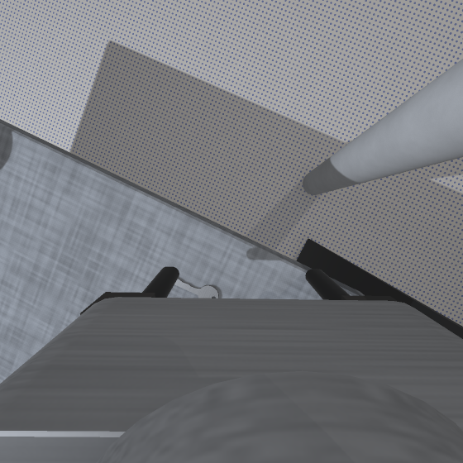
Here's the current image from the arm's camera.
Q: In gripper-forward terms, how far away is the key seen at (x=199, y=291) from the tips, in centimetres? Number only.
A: 4.3
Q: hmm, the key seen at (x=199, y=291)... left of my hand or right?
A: left
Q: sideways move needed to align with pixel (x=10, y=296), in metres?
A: left 0.231
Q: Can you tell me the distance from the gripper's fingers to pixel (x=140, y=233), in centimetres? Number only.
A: 10.8
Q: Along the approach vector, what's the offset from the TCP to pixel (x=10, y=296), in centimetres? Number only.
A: 7.0
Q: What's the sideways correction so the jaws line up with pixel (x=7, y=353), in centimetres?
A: left 24.0
